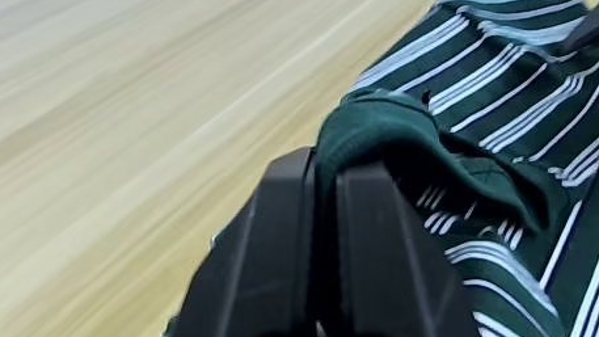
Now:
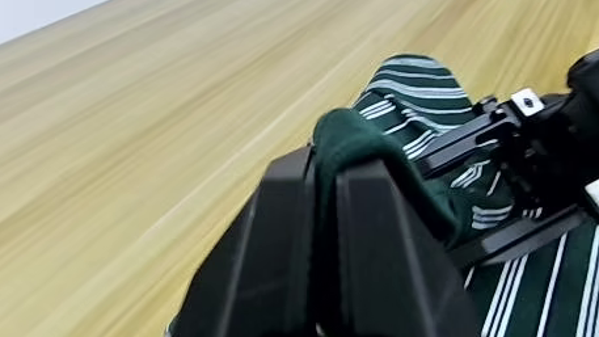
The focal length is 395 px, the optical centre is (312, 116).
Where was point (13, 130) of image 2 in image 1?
[50, 29]
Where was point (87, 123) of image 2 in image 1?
[125, 25]
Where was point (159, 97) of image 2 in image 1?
[200, 2]
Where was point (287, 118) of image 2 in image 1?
[344, 26]
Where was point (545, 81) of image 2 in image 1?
out of view
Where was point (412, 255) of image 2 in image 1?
on the gripper
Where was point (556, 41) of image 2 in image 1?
out of view
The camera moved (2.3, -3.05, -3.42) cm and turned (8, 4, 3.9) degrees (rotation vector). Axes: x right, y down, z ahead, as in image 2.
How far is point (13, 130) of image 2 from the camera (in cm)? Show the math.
In image 1: (50, 29)
Lens distortion: small
Corrected for the turn = (50, 29) rotated by (-8, -4, -3.9) degrees = (10, 102)
Disparity in y = 102 - 130 = -28 px
Pixels from centre = 102 - 116 = -14 px
Depth = (focal length * move down - pixels from centre * move ahead) / disparity = (395 * (-3.05) - (-14) * (-3.42)) / (-28) = (-1204.75 - 47.88) / (-28) = -1252.63 / (-28) = 44.7 cm
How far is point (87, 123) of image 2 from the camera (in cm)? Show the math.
In image 1: (125, 25)
Lens distortion: small
Corrected for the turn = (125, 25) rotated by (-8, -4, -3.9) degrees = (90, 93)
Disparity in y = 93 - 123 = -30 px
Pixels from centre = 93 - 116 = -23 px
Depth = (focal length * move down - pixels from centre * move ahead) / disparity = (395 * (-3.05) - (-23) * (-3.42)) / (-30) = (-1204.75 - 78.66) / (-30) = -1283.41 / (-30) = 42.8 cm
